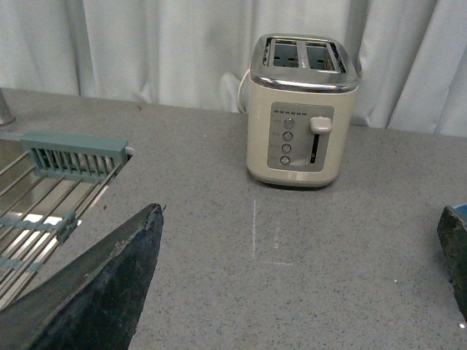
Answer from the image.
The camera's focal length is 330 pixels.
how much do we shift the wrist sideways to center the fingers on the cream toaster
A. 37 mm left
B. 37 mm right
=> B. 37 mm right
how far is the cream toaster in front of gripper along the direction its pointing
A. 726 mm
B. 1567 mm
C. 336 mm
=> C. 336 mm
